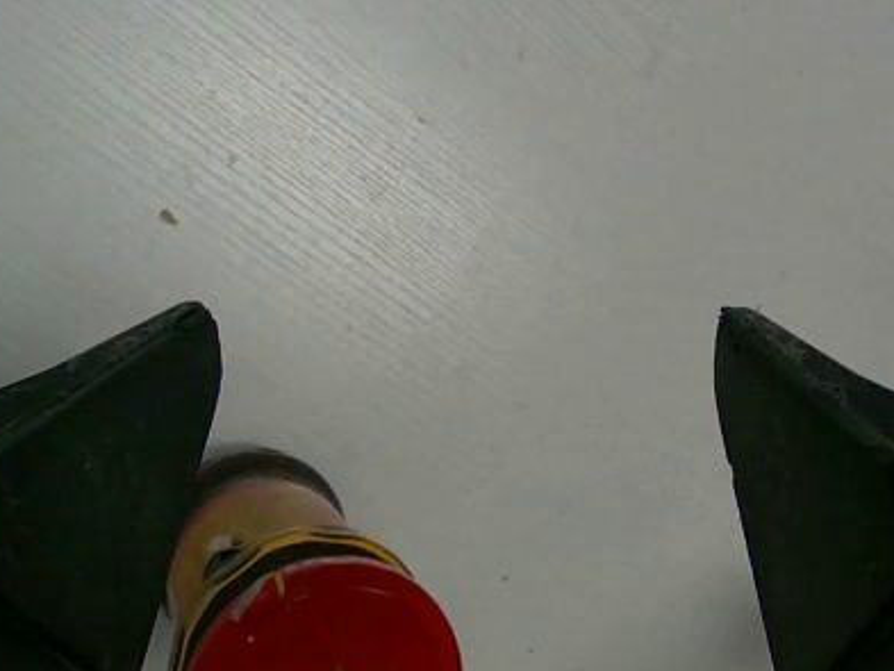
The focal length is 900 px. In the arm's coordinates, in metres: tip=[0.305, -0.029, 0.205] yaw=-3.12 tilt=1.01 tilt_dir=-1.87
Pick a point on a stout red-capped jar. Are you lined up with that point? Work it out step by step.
Stout red-capped jar: at (317, 653)
Where the gripper would land, going straight down: (244, 294)
Offset right in the image ≈ -0.008 m (as if seen from straight overhead; perspective puts the point's pixel right of the landing spot)
Offset up in the image ≈ -0.077 m
Image right, in the arm's axes = (cos(yaw), sin(yaw)) = (cos(-3.12), sin(-3.12)) = (-1.000, -0.022)
Image up, in the arm's axes = (-sin(yaw), cos(yaw)) = (0.022, -1.000)
Move = offset right * image right + offset up * image up = -0.008 * (-1.000, -0.022) + (-0.077) * (0.022, -1.000) = (0.006, 0.077) m
New position = tip + move = (0.305, -0.029) + (0.006, 0.077) = (0.311, 0.048) m
Length of the move = sqrt(0.006^2 + 0.077^2) = 0.077 m
Lined up (within 0.02 m)? 0.077 >= 0.02, so no
